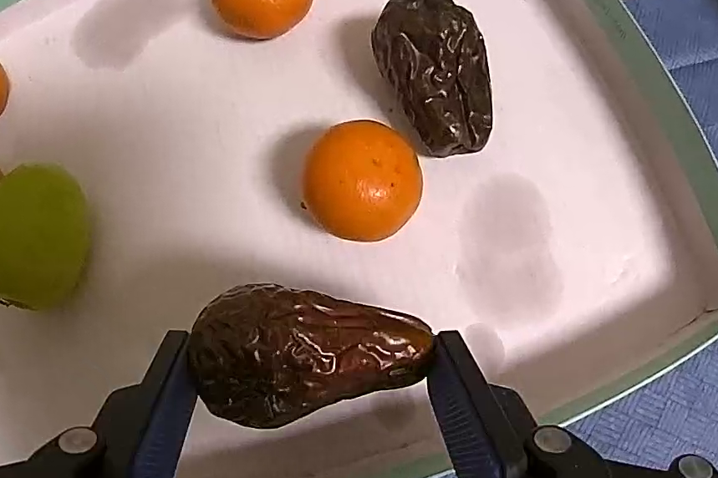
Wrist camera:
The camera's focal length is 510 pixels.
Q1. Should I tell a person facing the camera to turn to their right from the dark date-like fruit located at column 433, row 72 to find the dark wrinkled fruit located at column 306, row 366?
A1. yes

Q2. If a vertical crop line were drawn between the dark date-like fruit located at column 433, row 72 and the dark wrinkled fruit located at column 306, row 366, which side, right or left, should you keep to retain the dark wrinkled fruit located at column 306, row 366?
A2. left

